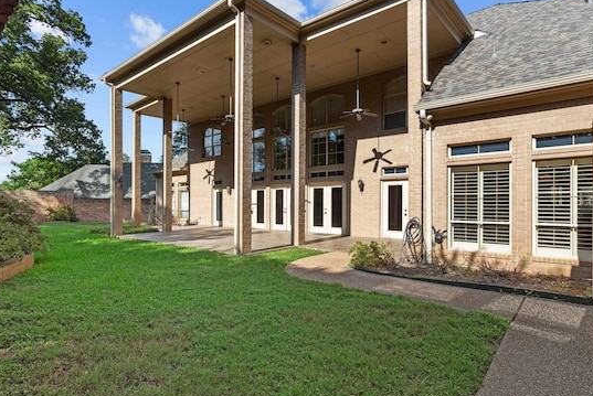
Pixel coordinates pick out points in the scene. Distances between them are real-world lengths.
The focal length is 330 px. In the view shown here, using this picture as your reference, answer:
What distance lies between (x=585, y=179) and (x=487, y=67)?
350 centimetres

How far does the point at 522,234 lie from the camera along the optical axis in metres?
6.38

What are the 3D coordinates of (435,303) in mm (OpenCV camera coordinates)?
(1970, 1498, 4518)

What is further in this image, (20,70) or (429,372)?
(20,70)

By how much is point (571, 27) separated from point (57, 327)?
11.4 meters

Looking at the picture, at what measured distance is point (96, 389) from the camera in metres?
2.44

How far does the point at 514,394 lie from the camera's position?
7.71 feet

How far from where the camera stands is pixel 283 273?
650cm

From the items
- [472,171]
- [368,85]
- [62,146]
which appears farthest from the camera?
[62,146]

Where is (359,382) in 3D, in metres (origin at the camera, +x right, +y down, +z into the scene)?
(0.49, 1.43, 2.49)

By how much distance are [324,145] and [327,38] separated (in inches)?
193

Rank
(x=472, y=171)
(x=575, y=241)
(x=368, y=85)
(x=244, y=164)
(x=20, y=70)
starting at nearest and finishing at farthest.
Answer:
(x=575, y=241), (x=472, y=171), (x=244, y=164), (x=368, y=85), (x=20, y=70)

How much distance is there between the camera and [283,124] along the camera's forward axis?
622 inches

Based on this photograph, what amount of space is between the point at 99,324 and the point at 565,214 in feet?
25.4

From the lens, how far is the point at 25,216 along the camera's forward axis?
7.54 metres

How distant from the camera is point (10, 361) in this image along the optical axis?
2887 millimetres

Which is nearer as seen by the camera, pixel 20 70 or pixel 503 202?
pixel 503 202

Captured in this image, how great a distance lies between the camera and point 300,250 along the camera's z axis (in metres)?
9.11

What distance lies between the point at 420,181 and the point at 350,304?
429 cm

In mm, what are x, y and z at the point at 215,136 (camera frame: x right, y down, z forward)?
(-4679, -3601, 19259)

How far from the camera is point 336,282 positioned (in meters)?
5.71

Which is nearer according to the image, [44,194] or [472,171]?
[472,171]

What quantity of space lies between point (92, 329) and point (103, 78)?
44.0 ft
